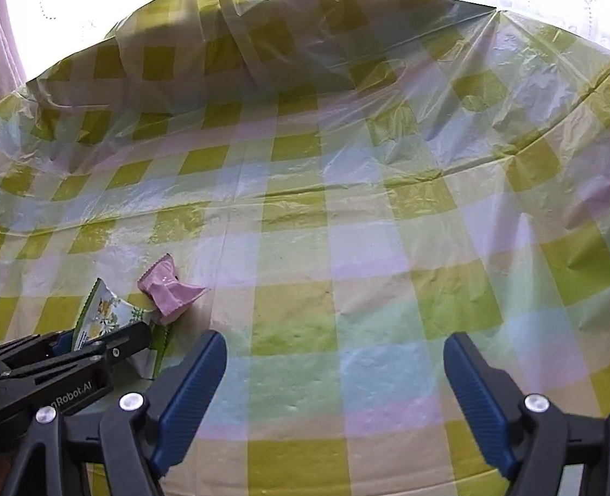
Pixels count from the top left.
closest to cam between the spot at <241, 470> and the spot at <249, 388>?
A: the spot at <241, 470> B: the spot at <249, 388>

A: the spot at <241, 470>

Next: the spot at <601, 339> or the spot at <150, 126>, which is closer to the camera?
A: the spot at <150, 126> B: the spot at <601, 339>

B: the spot at <601, 339>

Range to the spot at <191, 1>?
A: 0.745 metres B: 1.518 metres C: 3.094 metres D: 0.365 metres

D: 0.365 metres

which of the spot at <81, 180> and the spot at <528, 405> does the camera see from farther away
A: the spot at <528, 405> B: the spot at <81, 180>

B: the spot at <81, 180>

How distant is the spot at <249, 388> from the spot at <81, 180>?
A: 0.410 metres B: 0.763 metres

A: 0.410 metres

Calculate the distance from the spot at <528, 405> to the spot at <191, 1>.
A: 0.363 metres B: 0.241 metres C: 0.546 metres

C: 0.546 metres

